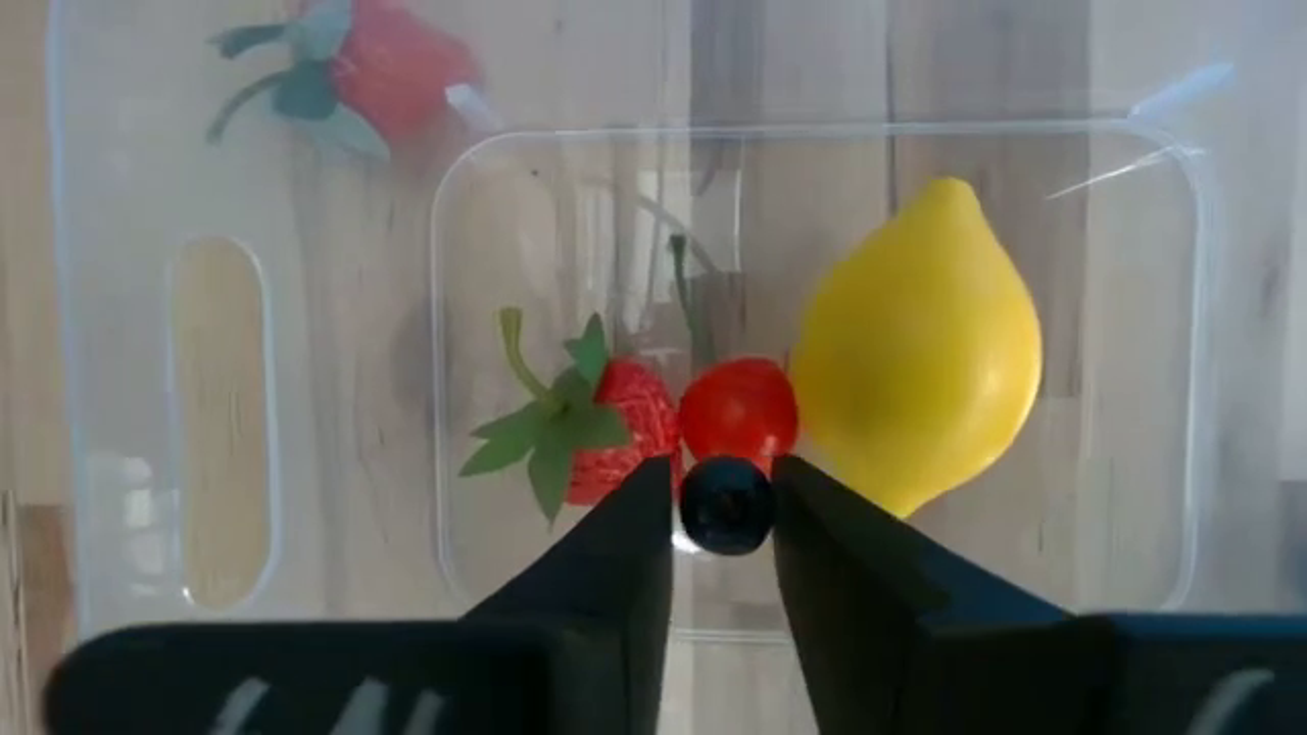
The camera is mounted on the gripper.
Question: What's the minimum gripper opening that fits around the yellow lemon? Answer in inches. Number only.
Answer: 1.9

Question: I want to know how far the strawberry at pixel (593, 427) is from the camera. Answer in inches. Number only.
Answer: 5.5

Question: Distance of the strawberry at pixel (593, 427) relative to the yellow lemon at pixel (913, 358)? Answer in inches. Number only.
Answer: 2.6

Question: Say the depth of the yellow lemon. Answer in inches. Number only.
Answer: 4.7

